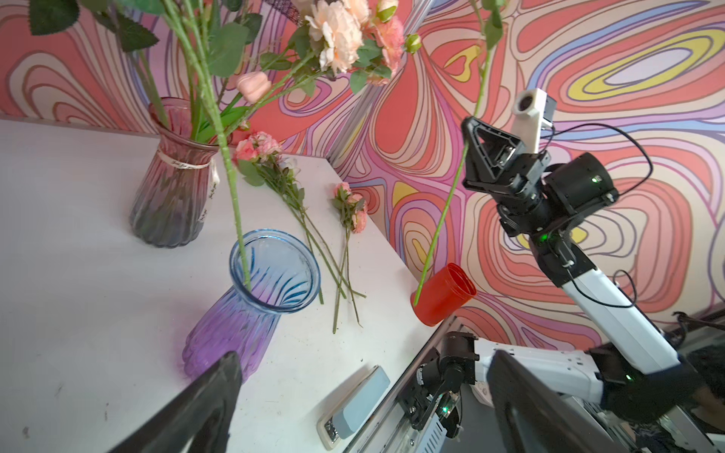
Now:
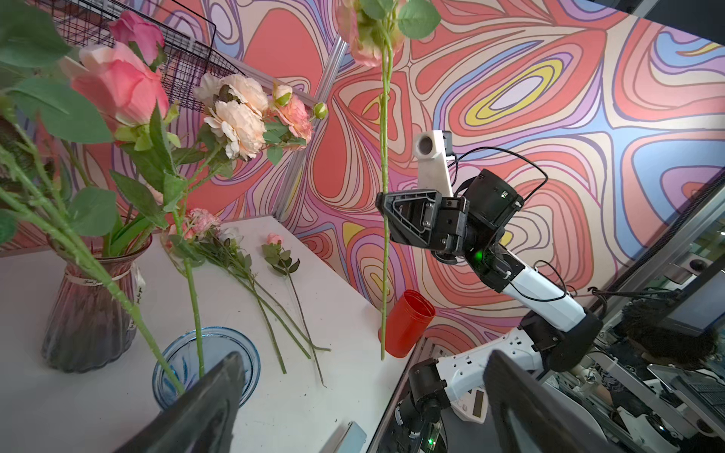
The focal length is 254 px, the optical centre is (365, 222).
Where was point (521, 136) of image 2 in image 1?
[638, 121]
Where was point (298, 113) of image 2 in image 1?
[396, 34]
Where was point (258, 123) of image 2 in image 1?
[359, 33]
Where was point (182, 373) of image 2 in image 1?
[250, 263]
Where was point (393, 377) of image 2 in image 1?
[419, 341]
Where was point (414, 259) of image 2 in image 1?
[464, 236]
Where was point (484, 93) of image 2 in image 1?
[602, 62]
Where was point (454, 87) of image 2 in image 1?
[565, 50]
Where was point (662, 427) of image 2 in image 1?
out of view
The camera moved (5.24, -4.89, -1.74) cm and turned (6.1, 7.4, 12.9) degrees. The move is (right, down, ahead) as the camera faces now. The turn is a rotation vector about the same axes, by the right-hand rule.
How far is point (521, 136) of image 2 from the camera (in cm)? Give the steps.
In image 1: (638, 121)
Lens distortion: small
Corrected for the turn = (638, 121) rotated by (-6.1, -7.4, -12.9) degrees = (545, 114)
Disparity in x = 545 - 521 = 24 px
Pixels from centre = 545 - 365 = 180 px
Depth = (focal length * move right - pixels from centre * move ahead) / disparity = (254 * 5.24 - 180 * (-1.74)) / 24 = (1330.96 - (-313.2)) / 24 = 1644.16 / 24 = 68.5 cm
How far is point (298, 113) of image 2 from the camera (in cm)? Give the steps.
In image 1: (396, 34)
Lens distortion: small, but non-square pixels can throw off triangulation
Estimated depth ≈ 41.9 cm
